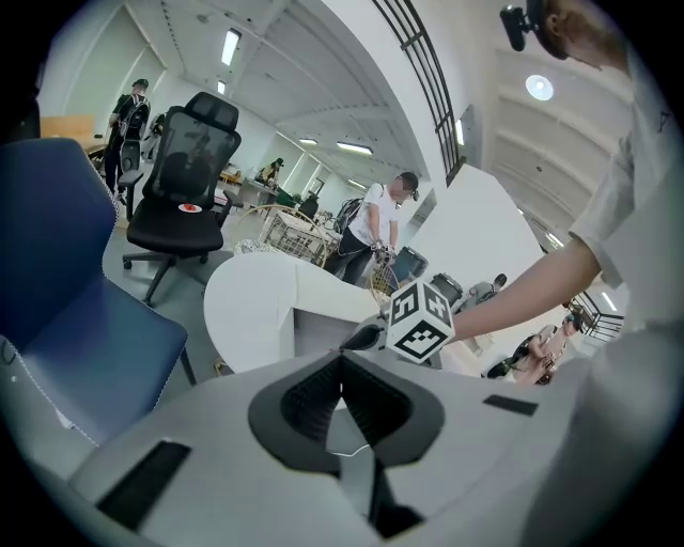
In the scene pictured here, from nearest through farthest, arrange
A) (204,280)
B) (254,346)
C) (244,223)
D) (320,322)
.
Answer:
1. (254,346)
2. (320,322)
3. (204,280)
4. (244,223)

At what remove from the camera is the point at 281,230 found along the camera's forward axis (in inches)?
67.75

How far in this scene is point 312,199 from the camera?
12.212ft

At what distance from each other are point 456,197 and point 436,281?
211.3cm

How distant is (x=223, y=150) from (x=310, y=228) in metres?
1.296

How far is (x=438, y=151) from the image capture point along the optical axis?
2.146 meters

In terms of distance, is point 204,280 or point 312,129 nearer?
point 204,280

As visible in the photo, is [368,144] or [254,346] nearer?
[254,346]

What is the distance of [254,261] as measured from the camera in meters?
0.435

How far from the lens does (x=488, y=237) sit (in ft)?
8.400

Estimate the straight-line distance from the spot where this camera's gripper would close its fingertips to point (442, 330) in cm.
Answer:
12.0

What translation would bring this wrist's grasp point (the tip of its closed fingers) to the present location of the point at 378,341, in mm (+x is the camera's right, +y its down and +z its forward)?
(51, 55, 129)

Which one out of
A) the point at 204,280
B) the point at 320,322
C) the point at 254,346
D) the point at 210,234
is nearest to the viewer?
the point at 254,346

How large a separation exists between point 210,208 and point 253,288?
3.296ft

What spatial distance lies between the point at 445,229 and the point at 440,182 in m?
1.009

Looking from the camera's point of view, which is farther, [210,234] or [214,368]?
[210,234]

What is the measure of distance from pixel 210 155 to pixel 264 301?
1.064 meters

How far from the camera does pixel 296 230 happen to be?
5.845ft

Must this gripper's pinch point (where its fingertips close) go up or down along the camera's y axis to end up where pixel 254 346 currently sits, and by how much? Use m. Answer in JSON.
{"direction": "down", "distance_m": 0.069}

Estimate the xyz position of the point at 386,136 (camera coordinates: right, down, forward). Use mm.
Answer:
(862, -2609, 2480)

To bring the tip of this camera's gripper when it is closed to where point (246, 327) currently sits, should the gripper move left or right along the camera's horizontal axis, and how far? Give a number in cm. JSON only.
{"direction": "left", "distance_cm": 17.5}

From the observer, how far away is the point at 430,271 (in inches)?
124.25

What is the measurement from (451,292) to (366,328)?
282.9 centimetres

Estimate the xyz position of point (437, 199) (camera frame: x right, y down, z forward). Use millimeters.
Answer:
(2166, -1653, 3131)

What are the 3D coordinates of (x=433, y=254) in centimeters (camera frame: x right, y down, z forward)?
(197.1, -38.4, 317.0)

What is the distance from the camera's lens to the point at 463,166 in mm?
2944

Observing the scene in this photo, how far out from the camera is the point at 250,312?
28.6cm
